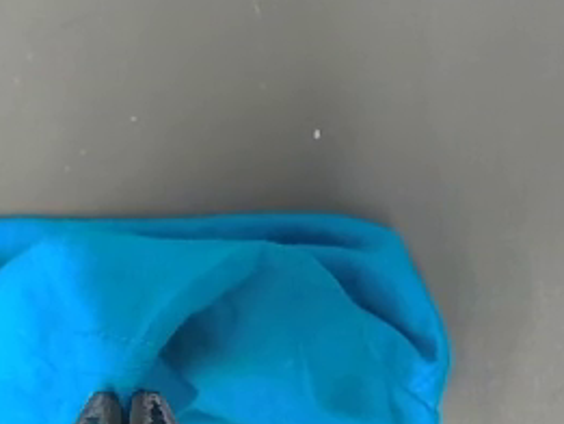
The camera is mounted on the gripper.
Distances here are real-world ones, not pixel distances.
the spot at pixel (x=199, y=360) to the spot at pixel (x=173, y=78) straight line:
132 mm
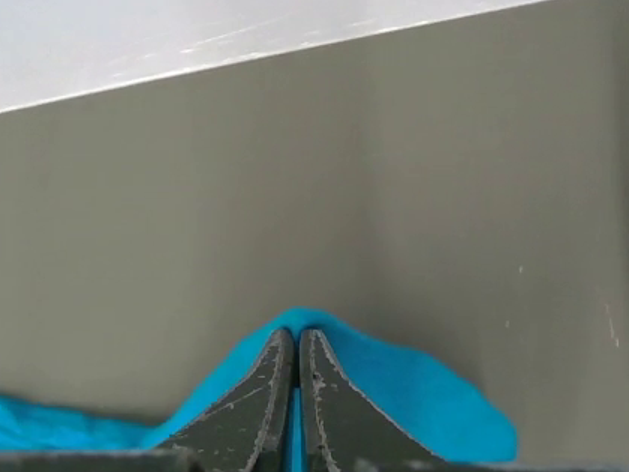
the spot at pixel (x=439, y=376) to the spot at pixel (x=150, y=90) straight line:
253 mm
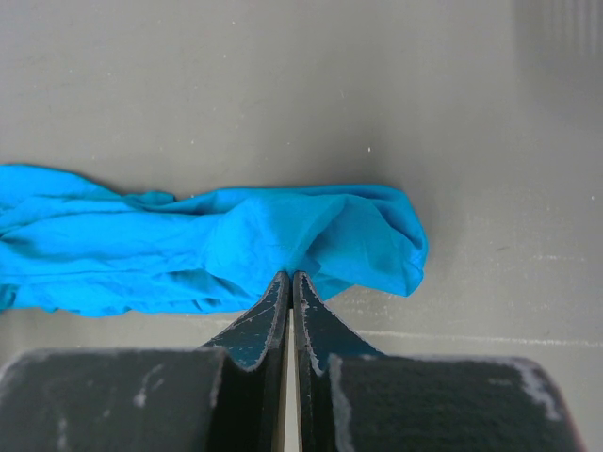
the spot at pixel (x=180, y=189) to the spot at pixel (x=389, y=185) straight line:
194 mm
